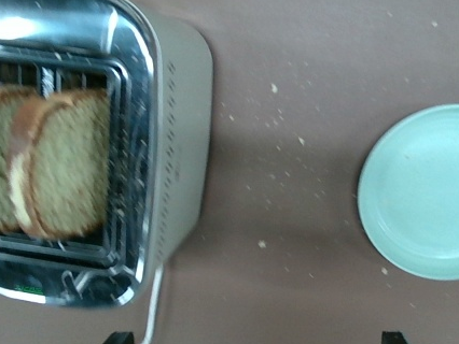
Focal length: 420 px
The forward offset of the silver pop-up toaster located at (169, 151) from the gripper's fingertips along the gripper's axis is 17.7 centimetres.
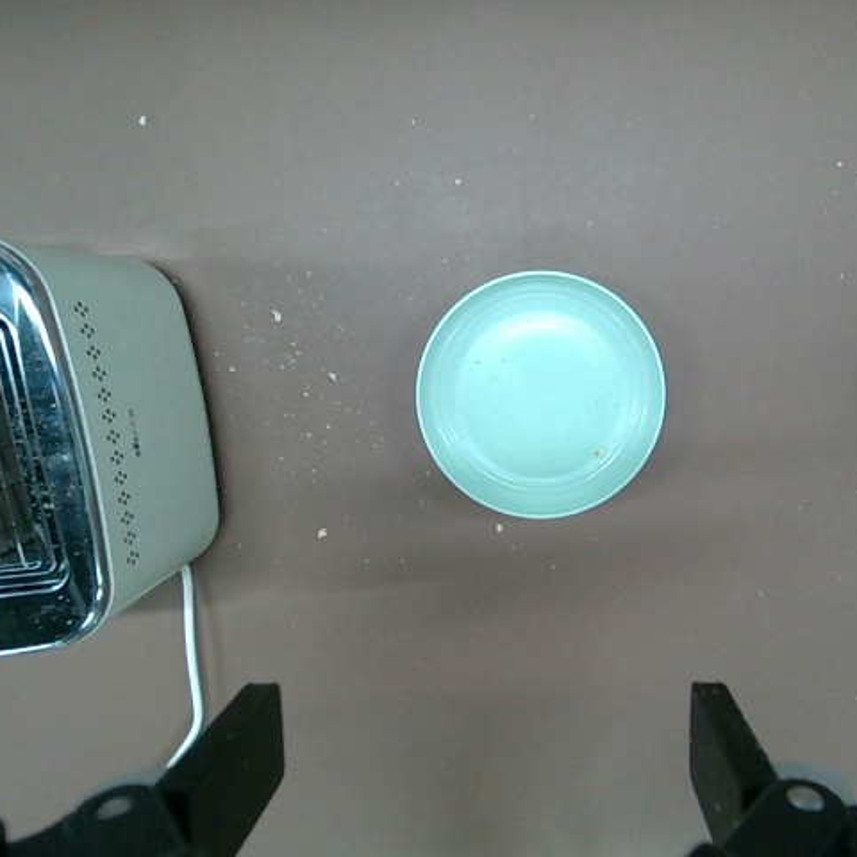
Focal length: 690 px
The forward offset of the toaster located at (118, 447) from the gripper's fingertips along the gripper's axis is 26.8 centimetres.
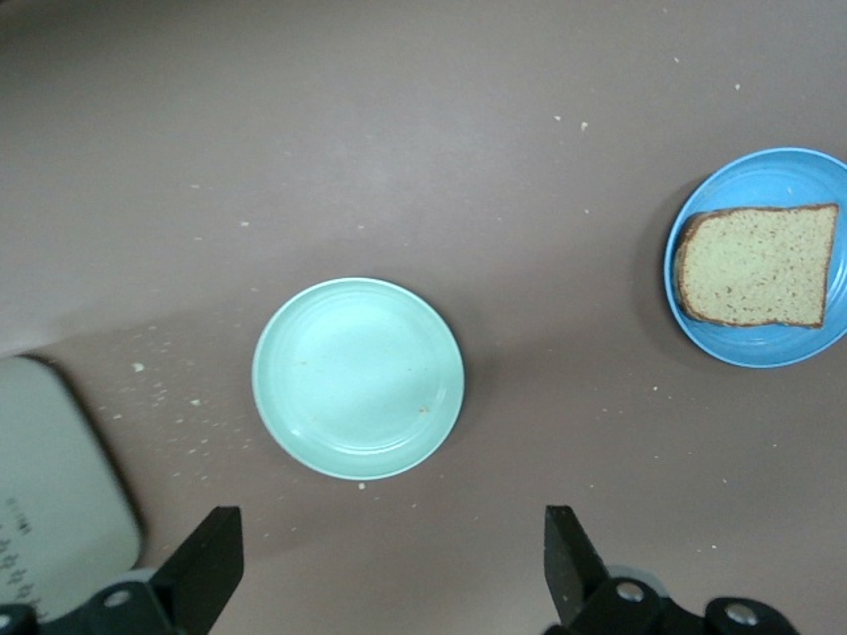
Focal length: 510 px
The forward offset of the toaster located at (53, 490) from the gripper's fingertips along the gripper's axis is 26.5 centimetres.
